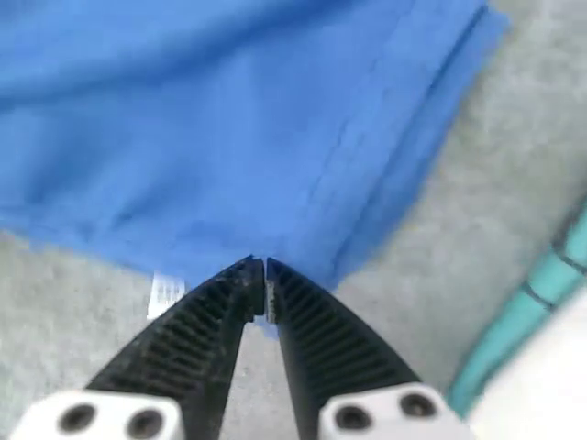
### Would the grey tabletop at (515, 183) be farther from the viewpoint than the spot at (22, 22)?
a. Yes
b. No
a. Yes

### Would the spot at (34, 368) be farther from the viewpoint than the spot at (199, 184)?
a. Yes
b. No
a. Yes

### How far back from the lens is the blue shirt at (229, 119)?
a. 9 inches
b. 6 inches
b. 6 inches

